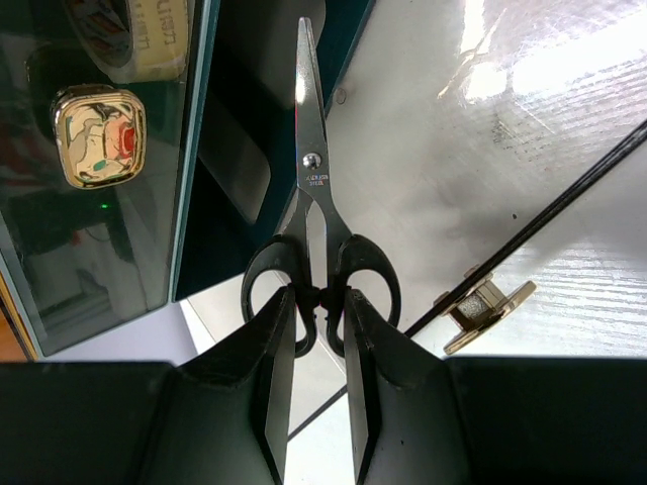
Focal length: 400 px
the spot at pixel (607,323) distance from viewpoint ... 149 millimeters
the spot at pixel (263,343) distance to camera ... 91 millimeters
range to the scissors at pixel (310,182) ... 126 millimeters
